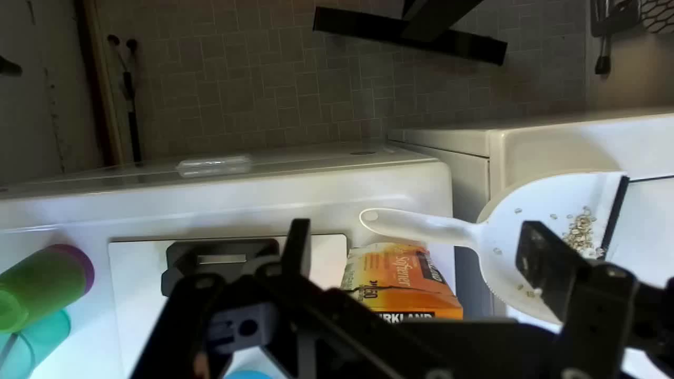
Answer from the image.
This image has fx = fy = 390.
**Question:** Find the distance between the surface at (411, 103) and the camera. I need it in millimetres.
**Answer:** 1400 mm

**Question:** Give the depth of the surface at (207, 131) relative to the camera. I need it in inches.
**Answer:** 54.7 in

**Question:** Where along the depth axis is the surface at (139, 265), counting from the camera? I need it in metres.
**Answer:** 0.500 m

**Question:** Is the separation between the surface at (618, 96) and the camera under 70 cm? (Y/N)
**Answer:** N

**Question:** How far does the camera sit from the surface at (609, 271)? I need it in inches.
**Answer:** 4.5 in

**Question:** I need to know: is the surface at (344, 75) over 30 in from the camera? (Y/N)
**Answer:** Y

